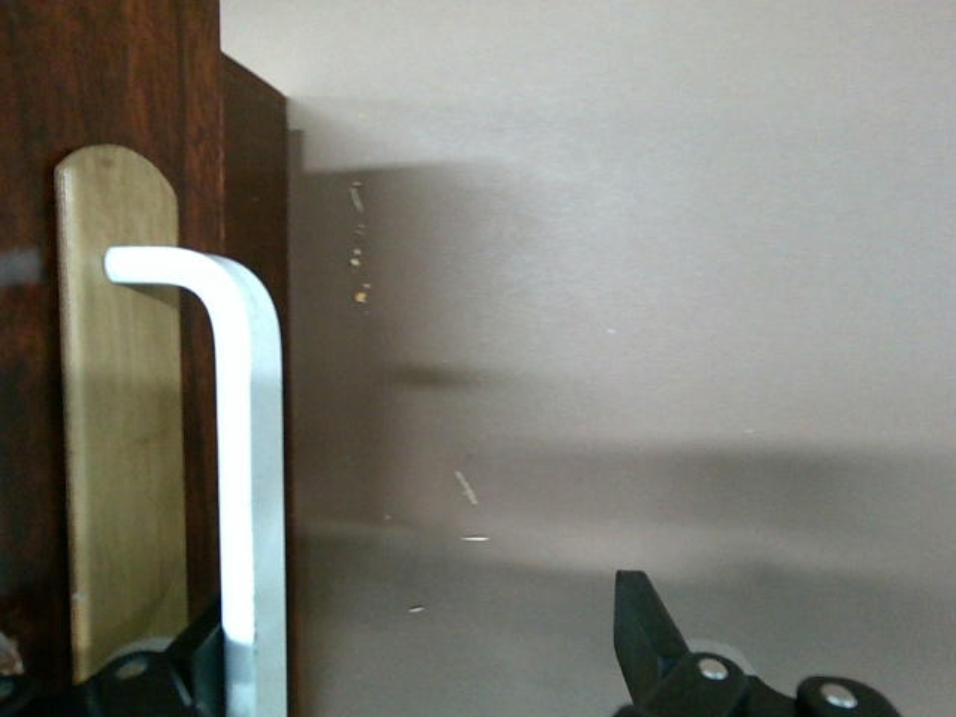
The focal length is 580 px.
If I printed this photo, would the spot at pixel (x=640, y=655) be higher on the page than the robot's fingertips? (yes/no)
No.
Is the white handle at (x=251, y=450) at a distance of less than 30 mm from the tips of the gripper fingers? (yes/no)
No.
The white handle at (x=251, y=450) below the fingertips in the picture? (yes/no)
No.
